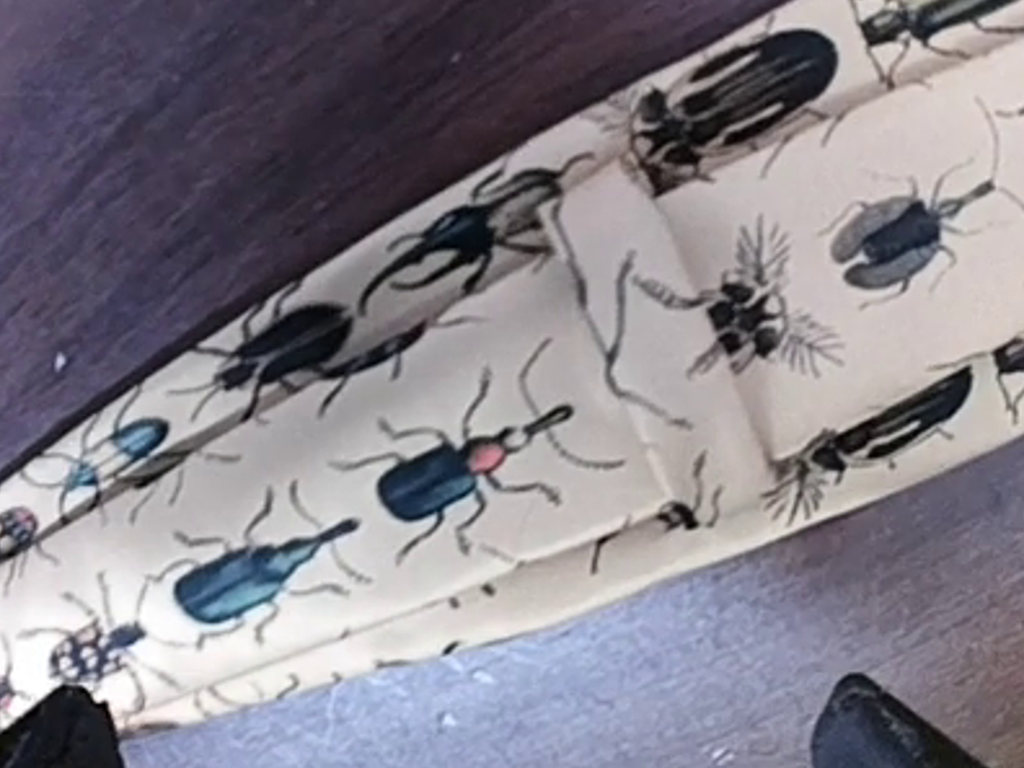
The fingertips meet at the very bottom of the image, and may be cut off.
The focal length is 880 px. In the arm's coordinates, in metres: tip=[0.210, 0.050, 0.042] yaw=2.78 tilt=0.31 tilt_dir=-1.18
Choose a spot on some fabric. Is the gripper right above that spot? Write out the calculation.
Fabric: pixel (914, 215)
Where the gripper would land: (503, 617)
Offset right in the picture ≈ 0.052 m
Offset up in the picture ≈ 0.058 m
Picture right, in the arm's axes = (cos(yaw), sin(yaw)) = (cos(2.78), sin(2.78)) = (-0.935, 0.354)
Picture up, in the arm's axes = (-sin(yaw), cos(yaw)) = (-0.354, -0.935)
Move = offset right * picture right + offset up * picture up = 0.052 * (-0.935, 0.354) + 0.058 * (-0.354, -0.935) = (-0.069, -0.036) m
New position = tip + move = (0.210, 0.050) + (-0.069, -0.036) = (0.141, 0.014) m
Distance to move = sqrt((-0.069)^2 + (-0.036)^2) = 0.078 m
Lined up (within 0.02 m)? 0.078 >= 0.02, so no
